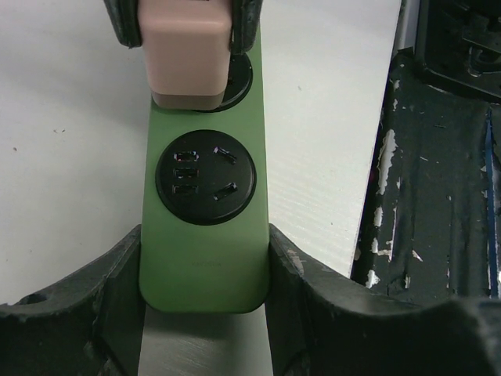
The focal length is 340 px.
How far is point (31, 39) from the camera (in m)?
0.199
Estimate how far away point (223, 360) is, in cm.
13.5
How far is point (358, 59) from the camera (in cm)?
22.9
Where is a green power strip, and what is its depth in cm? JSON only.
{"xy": [204, 273], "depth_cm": 11.4}
